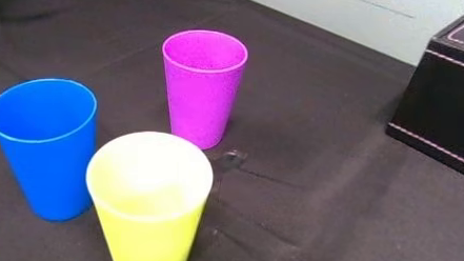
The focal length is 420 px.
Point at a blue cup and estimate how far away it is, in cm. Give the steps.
Pixel: (43, 119)
Opposite edges: (43, 79), (43, 218)
Span in the image = 218 − 79 = 139 px
Real span ≈ 9.3 cm
Distance from the camera = focal length × real span ÷ span in the image = 420 × 9.3 ÷ 139 = 28.1 cm
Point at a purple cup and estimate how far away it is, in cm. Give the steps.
Pixel: (205, 61)
Opposite edges: (165, 76), (233, 97)
Span in the image = √((233 − 165)² + (97 − 76)²) = 71 px
Real span ≈ 5.5 cm
Distance from the camera = focal length × real span ÷ span in the image = 420 × 5.5 ÷ 71 = 32.5 cm
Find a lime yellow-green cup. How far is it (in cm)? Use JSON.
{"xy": [148, 177], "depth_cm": 24.8}
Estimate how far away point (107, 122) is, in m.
0.372
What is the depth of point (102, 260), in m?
0.266
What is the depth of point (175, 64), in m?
0.296
